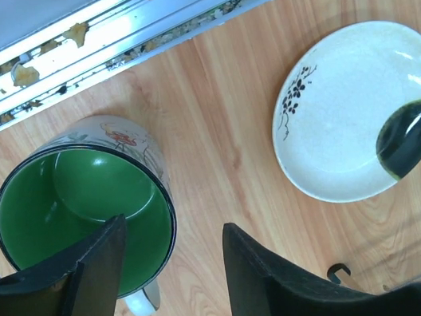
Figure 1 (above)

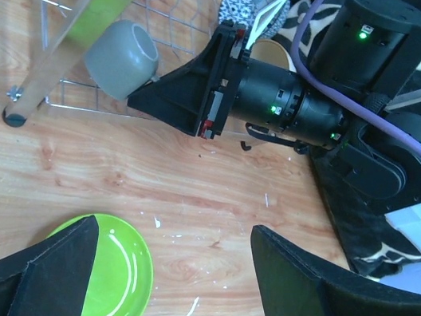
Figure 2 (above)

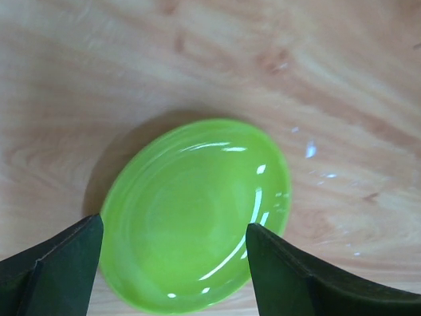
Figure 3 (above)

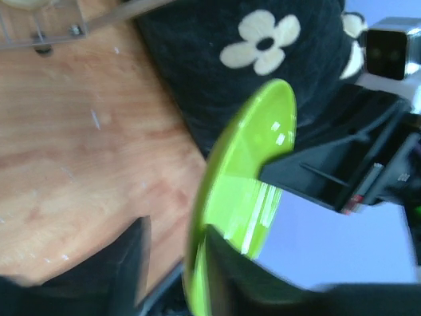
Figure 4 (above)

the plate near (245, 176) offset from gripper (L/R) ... 4.9 cm to the right
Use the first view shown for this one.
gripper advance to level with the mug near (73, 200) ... 8.5 cm
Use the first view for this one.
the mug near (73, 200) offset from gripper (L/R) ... 9.0 cm to the left
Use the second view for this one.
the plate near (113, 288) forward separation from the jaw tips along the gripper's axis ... 6.4 cm
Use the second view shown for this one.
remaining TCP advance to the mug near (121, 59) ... 19.3 cm
